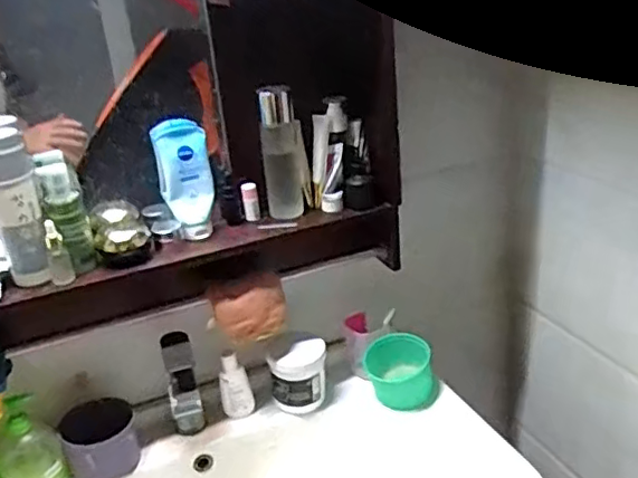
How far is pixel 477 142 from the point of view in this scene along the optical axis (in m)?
1.225

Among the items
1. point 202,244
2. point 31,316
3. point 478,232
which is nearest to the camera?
point 31,316

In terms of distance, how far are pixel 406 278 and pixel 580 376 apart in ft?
1.131

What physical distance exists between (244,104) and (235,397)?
1.525ft

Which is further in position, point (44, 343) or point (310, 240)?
point (310, 240)

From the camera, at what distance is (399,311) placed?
1212mm

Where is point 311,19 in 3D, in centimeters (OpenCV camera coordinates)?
(-1.2, -33.0, 101.1)

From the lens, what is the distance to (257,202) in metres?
1.049

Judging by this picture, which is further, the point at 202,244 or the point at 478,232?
the point at 478,232

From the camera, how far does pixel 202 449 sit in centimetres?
104.2

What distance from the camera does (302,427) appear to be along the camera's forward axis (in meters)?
1.087

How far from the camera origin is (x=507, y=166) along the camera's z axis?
4.127 ft

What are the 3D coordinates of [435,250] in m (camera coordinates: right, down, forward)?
(0.211, 0.021, 1.221)

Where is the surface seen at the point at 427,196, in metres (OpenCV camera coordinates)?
(0.195, -0.077, 1.212)

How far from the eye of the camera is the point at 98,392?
103.6 cm

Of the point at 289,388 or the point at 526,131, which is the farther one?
the point at 526,131

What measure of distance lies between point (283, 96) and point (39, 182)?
0.368 m

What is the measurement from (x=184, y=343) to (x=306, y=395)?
230 millimetres

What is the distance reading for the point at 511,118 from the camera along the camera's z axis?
1238 mm

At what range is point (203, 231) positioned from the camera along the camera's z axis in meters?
1.026

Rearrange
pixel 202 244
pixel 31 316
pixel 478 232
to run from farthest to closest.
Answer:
pixel 478 232 → pixel 202 244 → pixel 31 316

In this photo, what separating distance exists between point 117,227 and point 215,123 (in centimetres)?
21.3

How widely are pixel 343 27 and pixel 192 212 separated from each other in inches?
14.26
